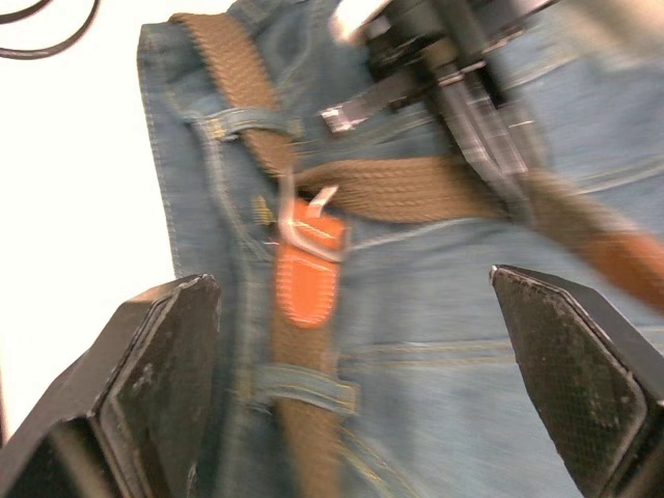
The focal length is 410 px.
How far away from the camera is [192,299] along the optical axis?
3.20 inches

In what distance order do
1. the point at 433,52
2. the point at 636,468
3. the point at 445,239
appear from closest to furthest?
the point at 636,468 → the point at 433,52 → the point at 445,239

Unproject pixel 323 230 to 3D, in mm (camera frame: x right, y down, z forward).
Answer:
(-4, -7, 189)

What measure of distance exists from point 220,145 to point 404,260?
0.370 ft

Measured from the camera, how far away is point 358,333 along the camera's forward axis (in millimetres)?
183

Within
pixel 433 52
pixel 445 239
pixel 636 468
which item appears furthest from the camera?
pixel 445 239

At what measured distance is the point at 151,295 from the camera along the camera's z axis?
0.076 meters

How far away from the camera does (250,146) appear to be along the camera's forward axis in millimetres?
212

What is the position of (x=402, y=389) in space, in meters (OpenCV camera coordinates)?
(0.030, 0.062, 0.174)

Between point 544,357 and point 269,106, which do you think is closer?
point 544,357

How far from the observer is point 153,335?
0.213ft

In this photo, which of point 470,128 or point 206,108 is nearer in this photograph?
point 470,128

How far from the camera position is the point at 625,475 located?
6.2 cm

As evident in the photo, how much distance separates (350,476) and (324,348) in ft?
0.166

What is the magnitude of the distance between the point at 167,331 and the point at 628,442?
0.242 ft

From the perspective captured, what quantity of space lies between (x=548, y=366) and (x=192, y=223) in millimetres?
182

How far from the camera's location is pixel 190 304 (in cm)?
8.0

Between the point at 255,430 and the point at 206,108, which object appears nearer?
the point at 255,430

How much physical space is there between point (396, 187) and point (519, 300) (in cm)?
10.9

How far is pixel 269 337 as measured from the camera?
177 mm

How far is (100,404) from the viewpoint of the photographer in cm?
5.6

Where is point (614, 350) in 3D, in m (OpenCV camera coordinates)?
(0.043, 0.016, 0.062)

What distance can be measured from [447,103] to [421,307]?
0.088 m
